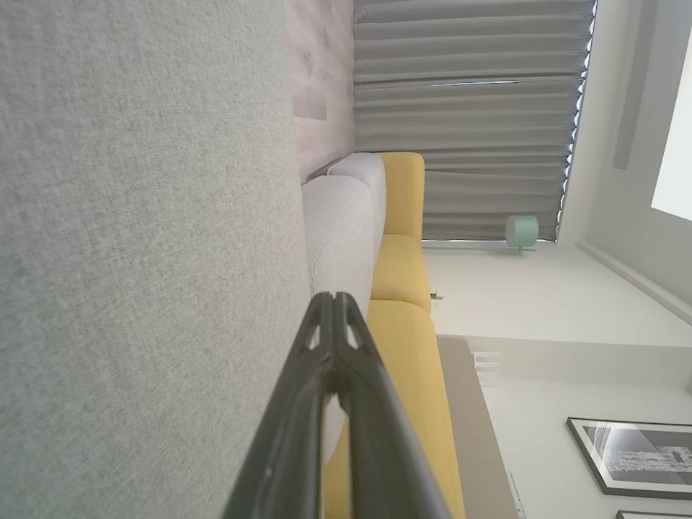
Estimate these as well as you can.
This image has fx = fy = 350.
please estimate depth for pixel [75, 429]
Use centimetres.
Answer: 11.4 cm
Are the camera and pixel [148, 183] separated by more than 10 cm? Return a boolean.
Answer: True
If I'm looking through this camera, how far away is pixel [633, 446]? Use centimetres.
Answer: 157.7 cm
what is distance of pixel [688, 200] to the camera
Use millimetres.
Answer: 2373 mm
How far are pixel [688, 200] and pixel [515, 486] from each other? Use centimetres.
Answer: 228.3 cm
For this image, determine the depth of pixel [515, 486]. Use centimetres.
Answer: 141.4 cm
